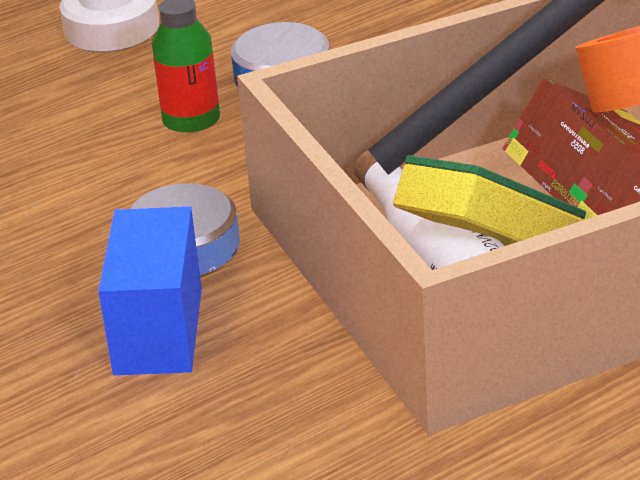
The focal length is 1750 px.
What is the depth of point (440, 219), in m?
1.201
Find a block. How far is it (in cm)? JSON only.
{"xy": [151, 291], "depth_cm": 117.1}
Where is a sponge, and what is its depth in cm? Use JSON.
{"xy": [479, 200], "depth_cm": 116.0}
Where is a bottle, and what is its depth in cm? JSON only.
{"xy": [184, 69], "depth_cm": 143.4}
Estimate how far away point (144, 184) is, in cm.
140.9
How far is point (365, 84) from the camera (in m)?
1.337
